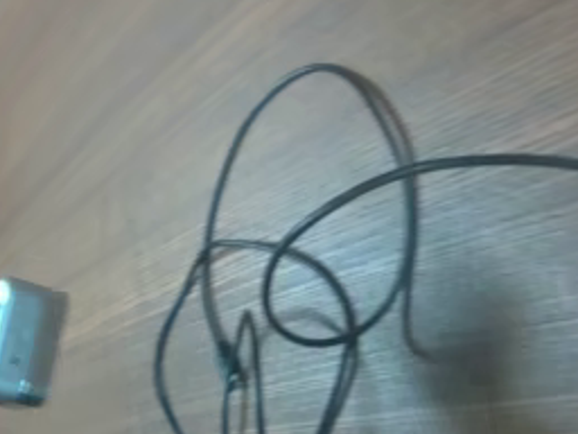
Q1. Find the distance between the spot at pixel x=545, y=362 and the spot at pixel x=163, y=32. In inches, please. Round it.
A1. Roughly 13 inches in a straight line.

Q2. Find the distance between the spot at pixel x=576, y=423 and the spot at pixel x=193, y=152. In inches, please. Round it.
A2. Roughly 11 inches in a straight line.

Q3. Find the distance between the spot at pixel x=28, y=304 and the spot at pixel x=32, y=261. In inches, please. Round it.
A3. Roughly 15 inches in a straight line.

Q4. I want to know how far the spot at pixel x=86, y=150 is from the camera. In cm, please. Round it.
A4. About 55 centimeters from the camera.

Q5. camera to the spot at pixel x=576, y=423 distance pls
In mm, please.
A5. The depth is 244 millimeters.

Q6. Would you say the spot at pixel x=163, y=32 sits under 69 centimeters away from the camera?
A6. yes

